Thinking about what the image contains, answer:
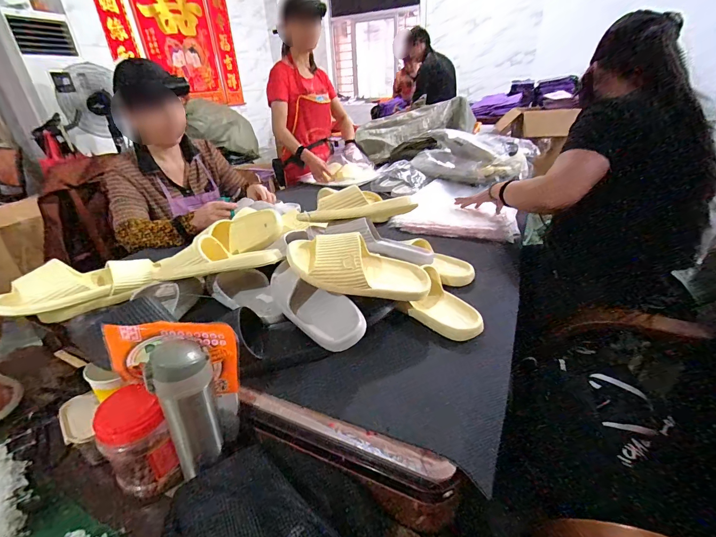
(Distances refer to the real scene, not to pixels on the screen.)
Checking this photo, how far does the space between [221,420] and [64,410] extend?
261mm

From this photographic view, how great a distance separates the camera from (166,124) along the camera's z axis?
1.02 meters

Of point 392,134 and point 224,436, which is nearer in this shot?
point 224,436

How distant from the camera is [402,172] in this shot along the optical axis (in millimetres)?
1283

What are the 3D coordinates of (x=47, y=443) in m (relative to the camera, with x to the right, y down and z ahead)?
(-0.506, 0.285, 0.553)

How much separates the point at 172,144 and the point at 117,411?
2.936 feet

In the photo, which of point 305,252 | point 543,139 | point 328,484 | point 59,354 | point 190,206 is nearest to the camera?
point 328,484

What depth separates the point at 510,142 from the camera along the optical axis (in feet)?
4.60

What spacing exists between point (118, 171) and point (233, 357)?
2.888 feet

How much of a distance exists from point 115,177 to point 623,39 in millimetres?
1360

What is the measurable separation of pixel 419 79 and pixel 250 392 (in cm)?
250.9

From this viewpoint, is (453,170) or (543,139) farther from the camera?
(543,139)

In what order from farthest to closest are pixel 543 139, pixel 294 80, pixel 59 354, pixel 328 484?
pixel 543 139 → pixel 294 80 → pixel 59 354 → pixel 328 484

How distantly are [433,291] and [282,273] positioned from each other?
287 millimetres

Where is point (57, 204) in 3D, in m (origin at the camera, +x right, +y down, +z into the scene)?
(-1.095, -0.235, 1.235)

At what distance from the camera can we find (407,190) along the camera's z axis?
4.013ft

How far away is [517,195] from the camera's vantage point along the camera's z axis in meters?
0.96

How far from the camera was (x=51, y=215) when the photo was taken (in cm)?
123.0

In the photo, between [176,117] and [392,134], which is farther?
[392,134]

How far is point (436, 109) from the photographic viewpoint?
1688mm

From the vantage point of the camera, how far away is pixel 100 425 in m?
0.43

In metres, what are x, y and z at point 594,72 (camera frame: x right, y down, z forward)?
(0.603, -0.500, 0.861)

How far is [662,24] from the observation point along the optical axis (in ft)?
2.08
